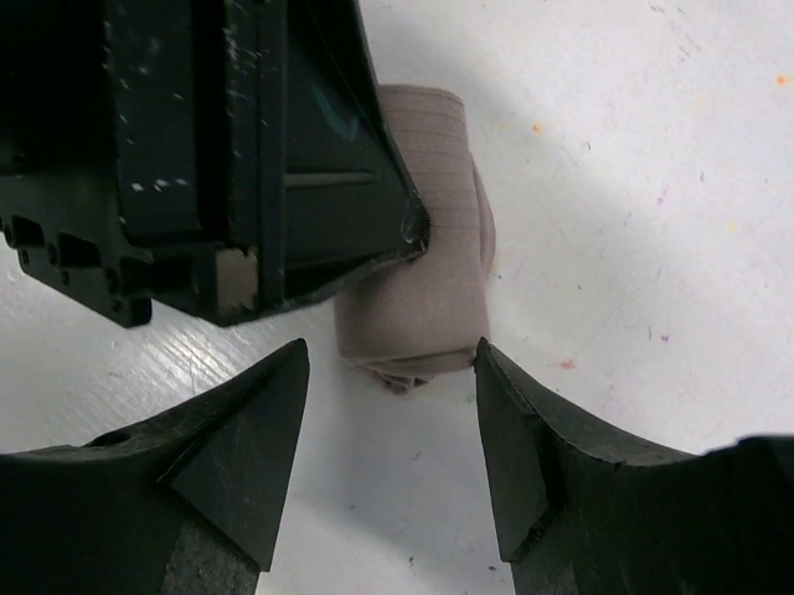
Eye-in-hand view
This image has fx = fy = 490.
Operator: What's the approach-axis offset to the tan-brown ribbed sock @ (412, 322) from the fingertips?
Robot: The tan-brown ribbed sock @ (412, 322) lies ahead of the gripper tips, along the gripper axis, by 7 millimeters.
